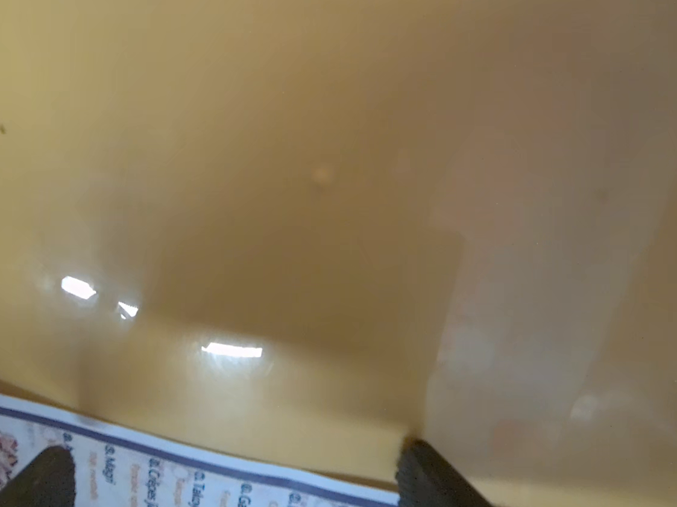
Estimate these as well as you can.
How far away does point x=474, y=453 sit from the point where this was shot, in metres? 0.101
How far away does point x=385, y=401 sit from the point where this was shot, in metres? 0.095
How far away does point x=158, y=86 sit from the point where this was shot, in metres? 0.066
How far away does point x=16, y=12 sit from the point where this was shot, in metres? 0.058
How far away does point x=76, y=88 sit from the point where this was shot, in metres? 0.064
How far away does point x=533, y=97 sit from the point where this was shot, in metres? 0.073
